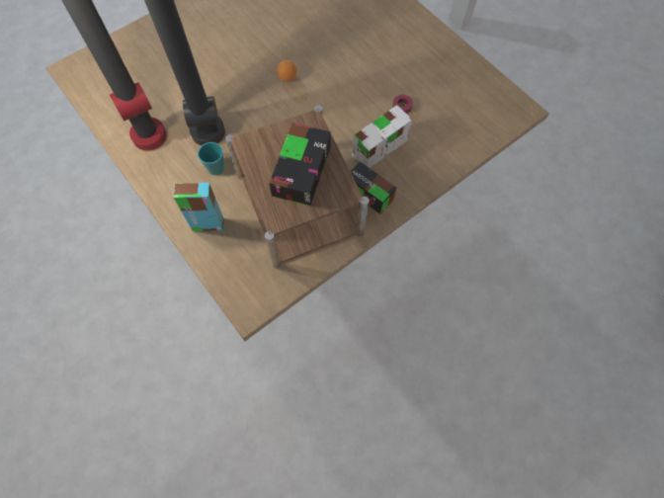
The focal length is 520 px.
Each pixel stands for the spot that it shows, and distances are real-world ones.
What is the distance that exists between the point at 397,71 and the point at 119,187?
157.0 centimetres

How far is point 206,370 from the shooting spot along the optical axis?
86.45 inches

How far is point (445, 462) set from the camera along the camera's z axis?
6.761 ft

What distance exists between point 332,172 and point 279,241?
248mm

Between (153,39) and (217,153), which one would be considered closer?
(217,153)

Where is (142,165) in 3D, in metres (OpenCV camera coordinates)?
(-0.543, -0.239, 1.484)

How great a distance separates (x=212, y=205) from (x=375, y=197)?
420 mm

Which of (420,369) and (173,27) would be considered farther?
(420,369)

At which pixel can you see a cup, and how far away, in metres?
[210, 155], 1.463 metres

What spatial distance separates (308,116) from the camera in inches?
52.33

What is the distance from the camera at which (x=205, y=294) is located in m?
2.33

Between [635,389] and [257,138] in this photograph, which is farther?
[635,389]

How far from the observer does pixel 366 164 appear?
1458 mm

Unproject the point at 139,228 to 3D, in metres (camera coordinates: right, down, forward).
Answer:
(-0.911, -0.096, 2.453)

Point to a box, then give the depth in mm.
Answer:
[381, 136], 1406 mm

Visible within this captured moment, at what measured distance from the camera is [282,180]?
1.18 meters

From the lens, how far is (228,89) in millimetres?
1593

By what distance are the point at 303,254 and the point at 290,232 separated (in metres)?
0.07

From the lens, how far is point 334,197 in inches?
48.71
